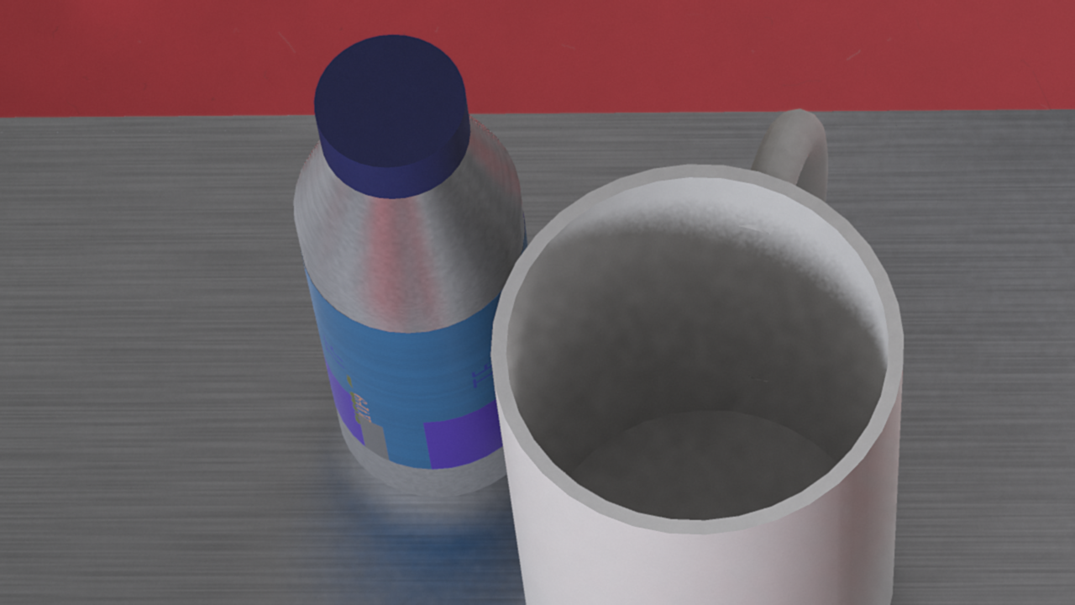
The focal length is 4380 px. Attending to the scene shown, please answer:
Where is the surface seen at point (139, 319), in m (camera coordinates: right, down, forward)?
(-0.090, 0.004, 0.995)

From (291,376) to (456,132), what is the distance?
14.5 centimetres

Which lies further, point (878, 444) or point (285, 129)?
point (285, 129)

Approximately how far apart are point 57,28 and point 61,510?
341mm

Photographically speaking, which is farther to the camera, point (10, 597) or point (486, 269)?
point (10, 597)

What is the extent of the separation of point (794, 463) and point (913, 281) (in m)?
0.05

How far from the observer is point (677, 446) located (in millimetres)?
969

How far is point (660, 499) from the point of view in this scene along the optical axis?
0.96 metres

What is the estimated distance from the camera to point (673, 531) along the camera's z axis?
841mm

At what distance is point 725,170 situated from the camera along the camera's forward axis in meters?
0.88

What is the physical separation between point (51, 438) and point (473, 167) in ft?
0.51

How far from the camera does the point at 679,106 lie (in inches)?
49.81

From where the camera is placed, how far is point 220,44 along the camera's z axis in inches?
50.51

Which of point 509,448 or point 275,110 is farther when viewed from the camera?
point 275,110

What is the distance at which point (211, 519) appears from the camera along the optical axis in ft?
3.19

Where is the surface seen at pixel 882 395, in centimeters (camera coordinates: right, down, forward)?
(6.7, 1.8, 85.2)

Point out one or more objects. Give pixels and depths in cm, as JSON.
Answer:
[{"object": "mug", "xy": [704, 391], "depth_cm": 96.4}]

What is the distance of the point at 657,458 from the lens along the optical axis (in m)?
0.97
